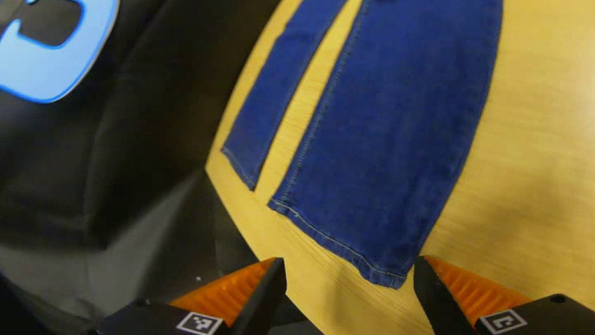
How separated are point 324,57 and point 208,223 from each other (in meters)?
0.490

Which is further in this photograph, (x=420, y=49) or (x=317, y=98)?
(x=317, y=98)

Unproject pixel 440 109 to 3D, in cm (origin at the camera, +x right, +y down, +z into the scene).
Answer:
(10.6, -4.8, 17.0)

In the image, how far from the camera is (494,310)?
0.067m

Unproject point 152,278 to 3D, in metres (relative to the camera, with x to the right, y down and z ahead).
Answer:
(-0.333, 0.280, 0.466)

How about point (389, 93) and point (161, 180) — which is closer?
point (389, 93)

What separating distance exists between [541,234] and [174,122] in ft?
1.929

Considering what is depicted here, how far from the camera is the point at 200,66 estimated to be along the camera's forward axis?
1.602 feet

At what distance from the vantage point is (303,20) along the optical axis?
1.284 feet

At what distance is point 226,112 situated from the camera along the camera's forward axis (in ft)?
1.901

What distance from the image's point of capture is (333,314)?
0.703ft

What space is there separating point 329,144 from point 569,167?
215 millimetres

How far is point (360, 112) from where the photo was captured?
0.239m

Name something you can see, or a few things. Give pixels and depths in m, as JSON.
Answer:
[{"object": "wooden table", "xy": [563, 89], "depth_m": 0.093}]

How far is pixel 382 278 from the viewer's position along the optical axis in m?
0.182

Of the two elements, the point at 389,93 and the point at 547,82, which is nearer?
the point at 547,82

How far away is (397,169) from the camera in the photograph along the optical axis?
0.195 m

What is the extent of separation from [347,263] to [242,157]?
0.947 feet
